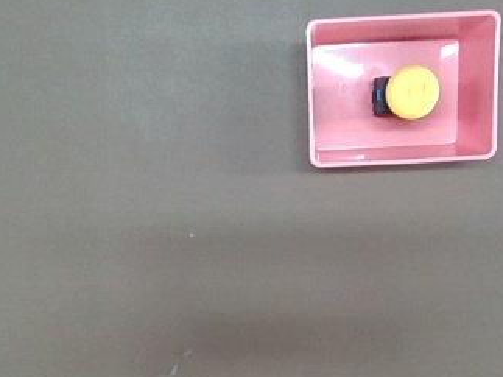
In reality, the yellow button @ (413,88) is 3.9 cm wide.
